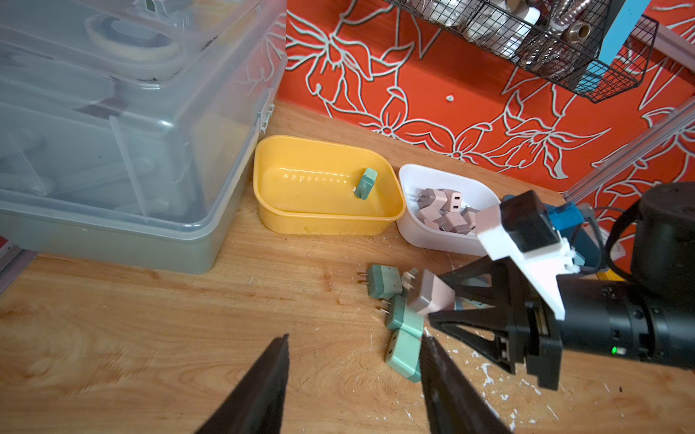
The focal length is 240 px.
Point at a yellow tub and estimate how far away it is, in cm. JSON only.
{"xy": [323, 221], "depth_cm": 35.2}
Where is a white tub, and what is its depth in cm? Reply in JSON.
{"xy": [429, 238], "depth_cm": 41.3}
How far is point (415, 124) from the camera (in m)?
0.669
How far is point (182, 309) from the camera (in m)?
0.276
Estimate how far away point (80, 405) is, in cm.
21.1
